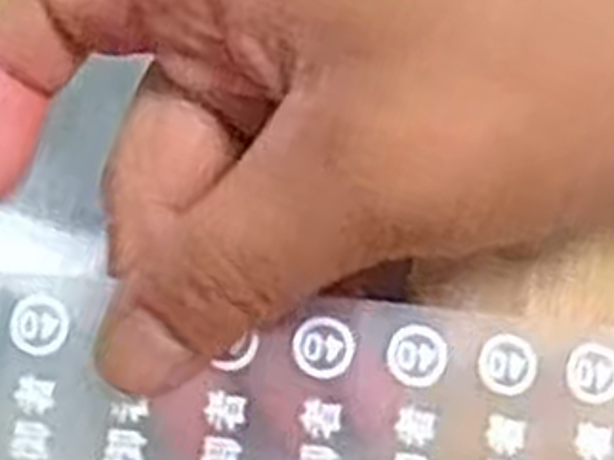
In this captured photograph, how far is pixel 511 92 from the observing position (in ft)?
0.712

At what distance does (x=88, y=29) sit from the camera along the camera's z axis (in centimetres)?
25.0

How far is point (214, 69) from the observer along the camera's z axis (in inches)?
9.50

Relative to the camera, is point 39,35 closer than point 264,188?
No

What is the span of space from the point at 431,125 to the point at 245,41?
1.35 inches

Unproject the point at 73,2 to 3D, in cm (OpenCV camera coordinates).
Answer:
(-3.8, -3.7, 24.5)

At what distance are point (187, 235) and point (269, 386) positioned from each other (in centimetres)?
3.3

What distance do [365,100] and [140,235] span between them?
0.055 m

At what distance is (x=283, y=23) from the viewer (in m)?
0.226

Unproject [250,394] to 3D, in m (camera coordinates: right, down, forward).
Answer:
(-0.009, 0.028, 0.253)

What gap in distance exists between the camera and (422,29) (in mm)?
219

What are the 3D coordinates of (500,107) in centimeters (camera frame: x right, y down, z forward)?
(2.7, -1.7, 21.7)

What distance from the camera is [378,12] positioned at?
220 mm

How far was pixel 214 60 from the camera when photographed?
240 mm

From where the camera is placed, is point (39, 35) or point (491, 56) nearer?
point (491, 56)

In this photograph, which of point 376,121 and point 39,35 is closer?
point 376,121

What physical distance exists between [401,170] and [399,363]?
50mm

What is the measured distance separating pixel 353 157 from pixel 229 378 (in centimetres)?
5.4

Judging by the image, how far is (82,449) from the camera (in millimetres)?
250

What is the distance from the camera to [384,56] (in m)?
0.218

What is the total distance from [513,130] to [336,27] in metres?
0.030
